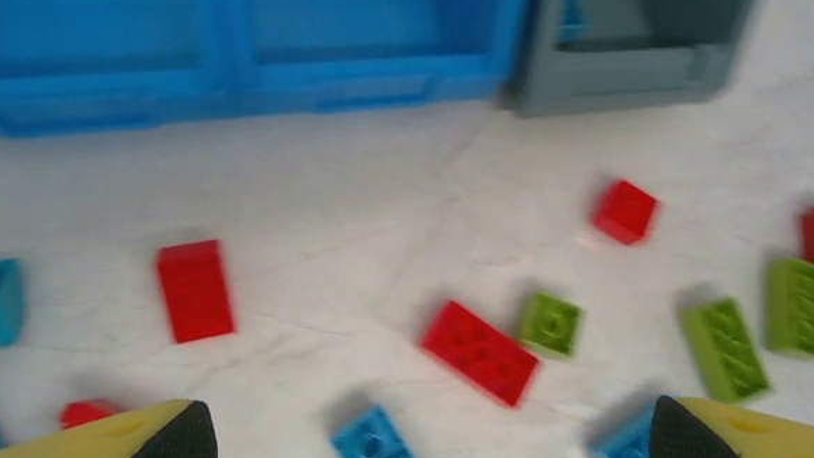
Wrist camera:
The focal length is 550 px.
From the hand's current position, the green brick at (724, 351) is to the right.
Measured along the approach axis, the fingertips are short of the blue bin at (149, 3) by 0.29 m.
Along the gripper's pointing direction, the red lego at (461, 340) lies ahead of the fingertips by 0.18 m.
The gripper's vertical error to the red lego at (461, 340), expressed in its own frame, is 0.12 m down.
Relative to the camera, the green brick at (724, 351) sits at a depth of 0.35 m.
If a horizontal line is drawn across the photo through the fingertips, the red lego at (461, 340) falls above it.
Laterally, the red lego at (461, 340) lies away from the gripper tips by 0.02 m to the right.
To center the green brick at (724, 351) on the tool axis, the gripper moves 0.19 m to the right and 0.16 m down.
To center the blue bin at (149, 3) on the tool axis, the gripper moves 0.17 m to the left and 0.04 m up.
